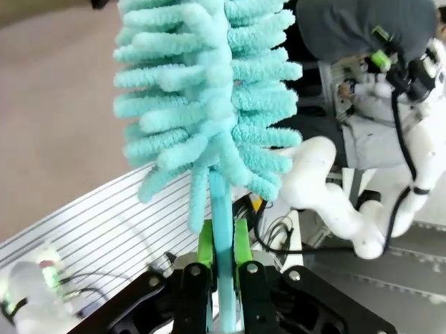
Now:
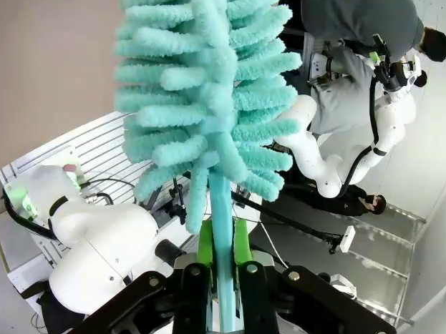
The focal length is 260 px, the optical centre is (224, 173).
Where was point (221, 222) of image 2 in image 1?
moved
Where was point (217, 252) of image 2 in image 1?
moved
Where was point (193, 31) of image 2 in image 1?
moved
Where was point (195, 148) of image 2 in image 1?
moved
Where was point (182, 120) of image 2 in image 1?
moved
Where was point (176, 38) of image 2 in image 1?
moved
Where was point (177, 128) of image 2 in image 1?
moved
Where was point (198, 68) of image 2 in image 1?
moved
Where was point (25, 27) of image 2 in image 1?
out of view
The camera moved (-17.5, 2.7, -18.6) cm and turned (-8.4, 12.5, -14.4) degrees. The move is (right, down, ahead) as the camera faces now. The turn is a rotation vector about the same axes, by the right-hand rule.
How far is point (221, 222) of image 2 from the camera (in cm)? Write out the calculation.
Same point in image 1: it moved, so can't triangulate
Depth ≈ 12.3 cm
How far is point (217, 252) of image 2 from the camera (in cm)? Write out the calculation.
Same point in image 1: it moved, so can't triangulate
Depth ≈ 12.7 cm
